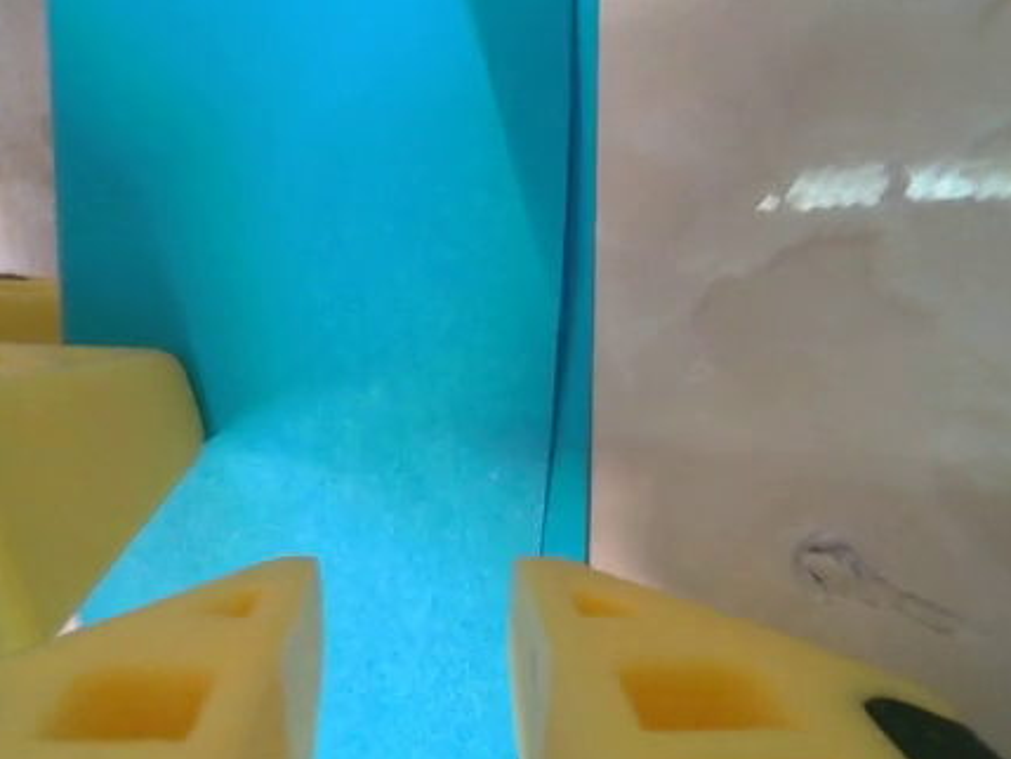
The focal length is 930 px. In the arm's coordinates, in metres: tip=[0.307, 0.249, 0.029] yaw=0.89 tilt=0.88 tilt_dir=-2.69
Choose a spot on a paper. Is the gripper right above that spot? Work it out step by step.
Paper: at (293, 147)
Going straight down, the gripper lands at: (553, 540)
Error right in the image ≈ -0.040 m
Error up in the image ≈ 0.046 m
Image right, in the arm's axes = (cos(yaw), sin(yaw)) = (cos(0.89), sin(0.89)) = (0.629, 0.777)
Image up, in the arm's axes = (-sin(yaw), cos(yaw)) = (-0.777, 0.629)
Move = error right × image right + error up × image up = -0.040 × (0.629, 0.777) + 0.046 × (-0.777, 0.629) = (-0.061, -0.002) m
Goal = tip + move = (0.307, 0.249) + (-0.061, -0.002) = (0.246, 0.247) m
Distance to move = √((-0.061)² + (-0.002)²) = 0.061 m
Lined up (within 0.02 m)? 0.061 ≥ 0.02, so no
